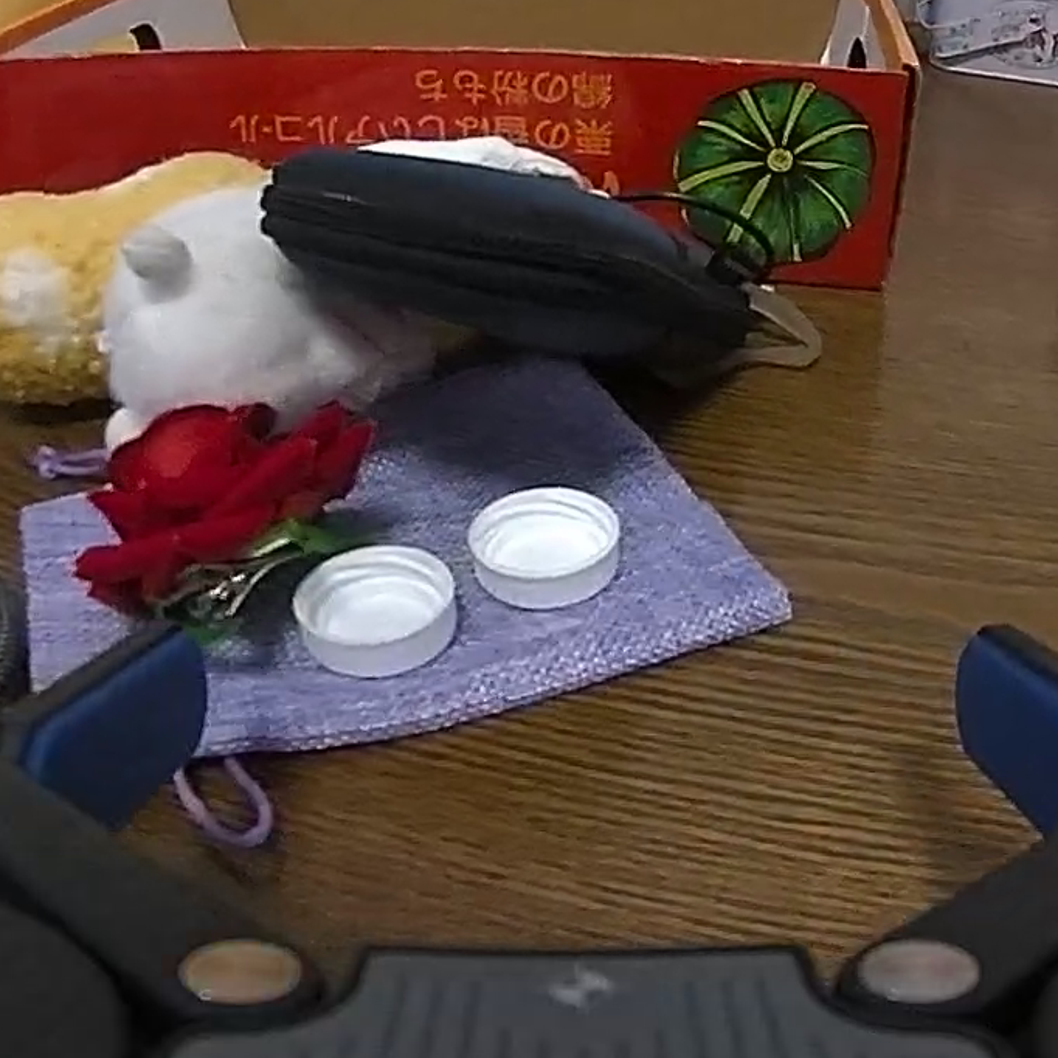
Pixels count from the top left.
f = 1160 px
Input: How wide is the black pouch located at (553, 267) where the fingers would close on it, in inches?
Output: Around 1.2 in, I'd say.
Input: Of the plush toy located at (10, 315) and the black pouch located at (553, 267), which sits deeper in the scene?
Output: It's the plush toy.
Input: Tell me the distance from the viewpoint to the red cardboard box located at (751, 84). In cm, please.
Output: 31.7 cm, roughly.
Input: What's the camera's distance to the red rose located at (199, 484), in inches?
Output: 7.4 in, roughly.
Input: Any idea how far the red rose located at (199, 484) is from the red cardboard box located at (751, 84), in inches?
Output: Around 7.8 in.
